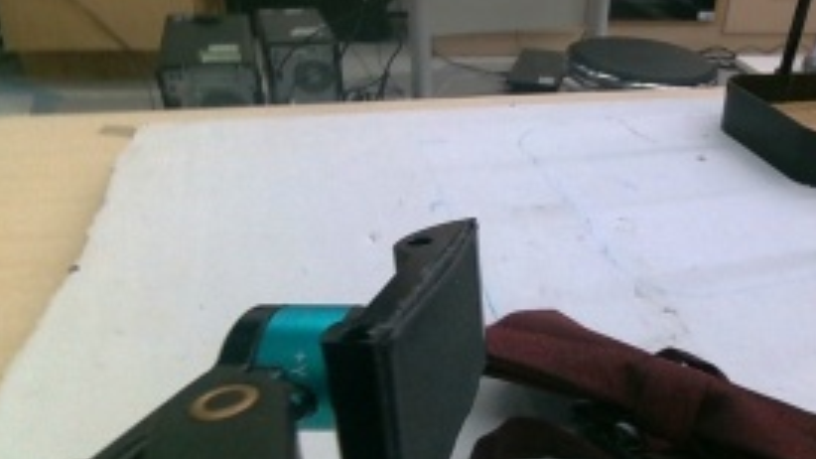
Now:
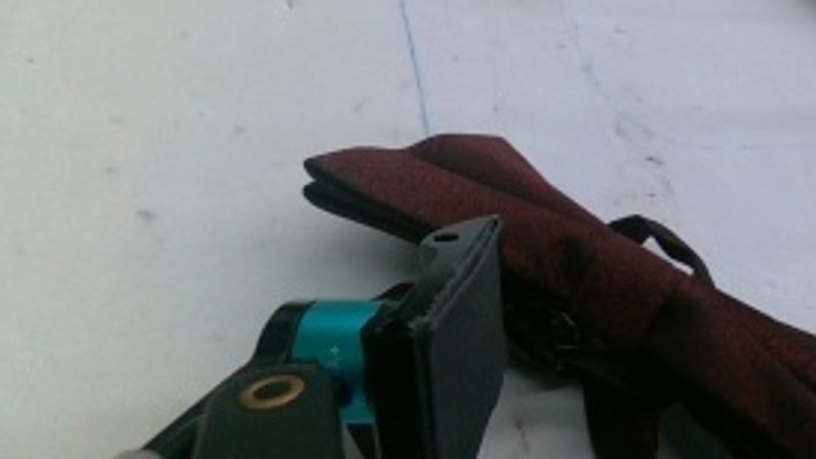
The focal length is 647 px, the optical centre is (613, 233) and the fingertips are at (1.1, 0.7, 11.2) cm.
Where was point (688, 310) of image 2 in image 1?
[721, 398]
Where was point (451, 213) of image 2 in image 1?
[544, 357]
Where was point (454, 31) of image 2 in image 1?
[498, 239]
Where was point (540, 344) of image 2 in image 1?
[616, 446]
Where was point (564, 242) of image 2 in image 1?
[624, 368]
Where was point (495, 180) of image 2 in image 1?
[564, 334]
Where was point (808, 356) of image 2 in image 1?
[814, 423]
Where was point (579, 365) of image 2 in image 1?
[648, 456]
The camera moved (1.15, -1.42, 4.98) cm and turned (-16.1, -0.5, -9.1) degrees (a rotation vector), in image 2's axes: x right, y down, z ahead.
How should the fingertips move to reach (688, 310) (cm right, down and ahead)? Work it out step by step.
Match in image 1: (721, 398)
Lens distortion: small
Corrected for the turn = (721, 398) rotated by (16.1, 0.5, 9.1) degrees = (711, 228)
Disparity in y = 228 − 310 = -82 px
Pixels from centre = 228 − 233 = -5 px
Depth = (focal length × move down − pixels from centre × move ahead) ÷ disparity = (647 × (-1.42) − (-5) × 4.98) ÷ (-82) = (-918.74 − (-24.9)) ÷ (-82) = -893.84 ÷ (-82) = 10.9 cm
Right of the camera = (x − centre x) × depth ÷ focal length = (688 − 613) × 10.9 ÷ 647 = 1.3 cm
Down from the camera = (y − centre y) × depth ÷ focal length = (310 − 233) × 10.9 ÷ 647 = 1.3 cm
Offset = (right, down, depth) − fingertips = (1.3, 1.3, 10.9) − (1.1, 0.7, 11.2) = (0.2, 0.6, -0.3) cm
Is that point where the fingertips would close? yes
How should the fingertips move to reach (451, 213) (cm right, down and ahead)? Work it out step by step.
Match in image 1: (544, 357)
Lens distortion: small
Corrected for the turn = (544, 357) rotated by (16.1, 0.5, 9.1) degrees = (546, 162)
Disparity in x = 546 − 451 = 95 px
Pixels from centre = 546 − 613 = -67 px
Depth = (focal length × move right − pixels from centre × move ahead) ÷ disparity = (647 × 1.15 − (-67) × 4.98) ÷ 95 = (744.05 − (-333.66)) ÷ 95 = 1077.71 ÷ 95 = 11.3 cm
Right of the camera = (x − centre x) × depth ÷ focal length = (451 − 613) × 11.3 ÷ 647 = -2.8 cm
Down from the camera = (y − centre y) × depth ÷ focal length = (213 − 233) × 11.3 ÷ 647 = -0.3 cm
Offset = (right, down, depth) − fingertips = (-2.8, -0.3, 11.3) − (1.1, 0.7, 11.2) = (-3.9, -1.0, 0.1) cm
Is that point where the fingertips would close? maybe
